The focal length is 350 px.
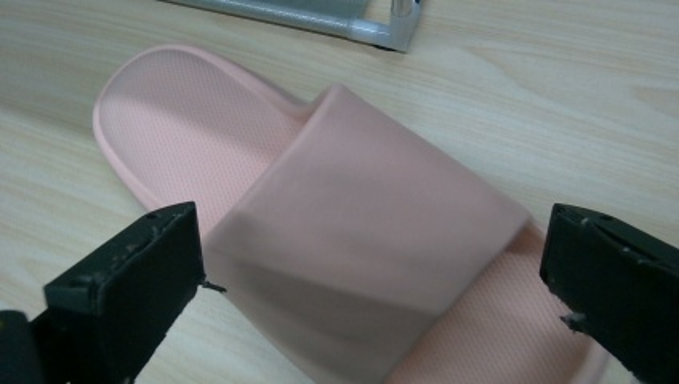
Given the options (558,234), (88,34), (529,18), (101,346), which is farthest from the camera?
(88,34)

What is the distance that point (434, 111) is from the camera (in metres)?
0.188

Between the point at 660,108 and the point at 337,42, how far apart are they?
17.3cm

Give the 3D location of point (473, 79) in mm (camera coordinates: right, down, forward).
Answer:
(74, -62, 190)

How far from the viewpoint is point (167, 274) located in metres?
0.070

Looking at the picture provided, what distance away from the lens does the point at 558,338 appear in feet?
0.454

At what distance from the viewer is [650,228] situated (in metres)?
0.160

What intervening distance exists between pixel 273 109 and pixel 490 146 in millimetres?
113

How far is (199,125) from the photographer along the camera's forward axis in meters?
0.173

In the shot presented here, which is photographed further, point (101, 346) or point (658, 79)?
point (658, 79)

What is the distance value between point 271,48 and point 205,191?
0.101 meters

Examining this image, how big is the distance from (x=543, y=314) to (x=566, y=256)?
3.21 inches

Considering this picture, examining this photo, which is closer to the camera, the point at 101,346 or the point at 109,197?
the point at 101,346

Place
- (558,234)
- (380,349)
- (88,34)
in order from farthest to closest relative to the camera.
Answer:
(88,34) > (380,349) > (558,234)

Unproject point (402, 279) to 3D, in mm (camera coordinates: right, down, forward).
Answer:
(25, 35, 138)

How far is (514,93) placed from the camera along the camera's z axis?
18.5 centimetres

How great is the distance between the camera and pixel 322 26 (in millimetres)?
203

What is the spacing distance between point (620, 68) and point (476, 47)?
74mm

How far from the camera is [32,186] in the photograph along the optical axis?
0.204 m

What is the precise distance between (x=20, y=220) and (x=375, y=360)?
214 millimetres

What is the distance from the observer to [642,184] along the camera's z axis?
0.165m

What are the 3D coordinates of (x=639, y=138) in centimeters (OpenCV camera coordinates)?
(14.9, -2.6, 17.1)

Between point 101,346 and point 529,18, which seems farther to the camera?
point 529,18
